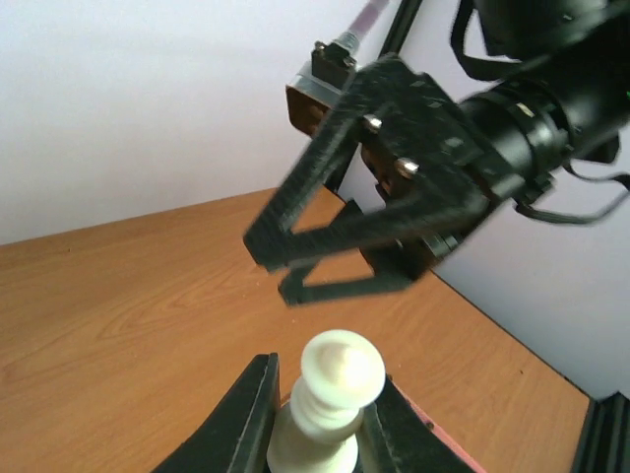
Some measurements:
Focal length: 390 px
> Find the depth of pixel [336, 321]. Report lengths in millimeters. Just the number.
604
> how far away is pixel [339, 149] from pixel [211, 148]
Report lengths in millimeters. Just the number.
562
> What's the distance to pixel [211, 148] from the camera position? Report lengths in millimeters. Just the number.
663
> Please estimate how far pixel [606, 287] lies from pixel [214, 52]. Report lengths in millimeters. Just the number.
758
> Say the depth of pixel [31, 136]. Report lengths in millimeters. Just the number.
453
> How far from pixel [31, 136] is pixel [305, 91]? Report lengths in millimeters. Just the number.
411
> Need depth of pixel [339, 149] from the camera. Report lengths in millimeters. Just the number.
145
